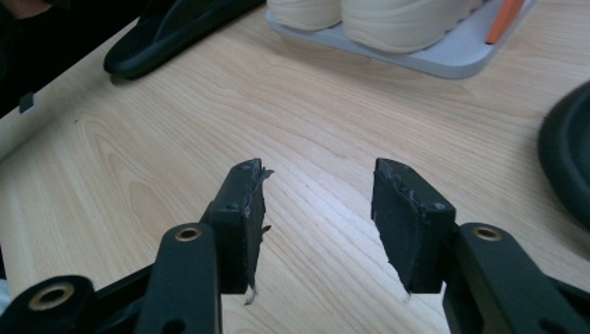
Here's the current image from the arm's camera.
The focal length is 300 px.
1. Distance of the point at (393, 283) from the lens? Use cm. Answer in a sentence.
The camera's distance to the point at (393, 283) comes out to 16.5 cm.
2. I'd like to know the distance between the point at (393, 283) and the point at (105, 124). Use cm. Answer in a sentence.
A string stretched from the point at (393, 283) to the point at (105, 124) would measure 34.2 cm.
3. Checking: how far is the point at (269, 21) from my camera right now? Use cm. Answer in a sentence.
The point at (269, 21) lies at roughly 34.2 cm from the camera.
